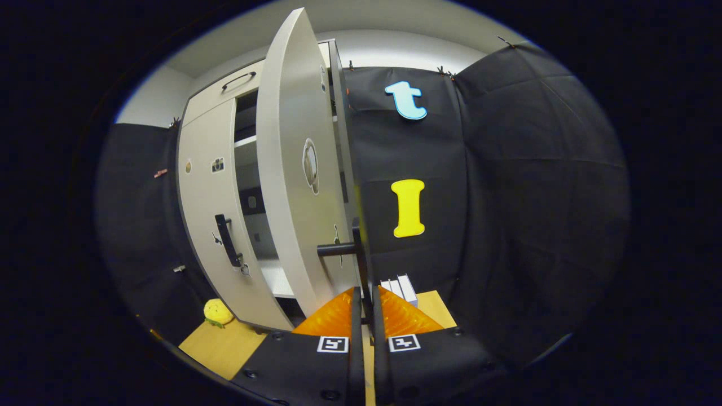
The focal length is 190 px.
Can you tell me whether the spot at pixel <421, 75> or the spot at pixel <217, 236> is closer to the camera?
Answer:
the spot at pixel <217, 236>
How far back from the lens is the spot at pixel <405, 123>?
Answer:
around 0.511 meters
how far away is the spot at pixel <414, 113> from the camera in this shot
Answer:
around 0.506 meters
So how far away from us is the spot at pixel <422, 163> in this picture?
Answer:
around 0.542 meters
